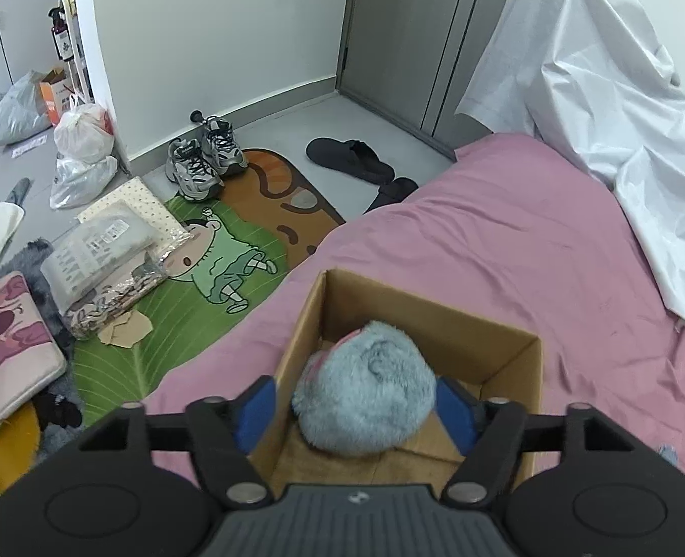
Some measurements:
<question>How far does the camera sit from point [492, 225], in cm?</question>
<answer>40.8 centimetres</answer>
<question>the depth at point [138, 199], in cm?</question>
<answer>95.9 centimetres</answer>
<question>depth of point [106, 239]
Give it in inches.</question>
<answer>32.2 inches</answer>
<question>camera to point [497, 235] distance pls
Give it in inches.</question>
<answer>15.7 inches</answer>
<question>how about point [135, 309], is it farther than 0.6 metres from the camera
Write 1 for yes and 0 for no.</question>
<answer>1</answer>
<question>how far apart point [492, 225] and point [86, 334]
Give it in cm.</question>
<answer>82.3 centimetres</answer>
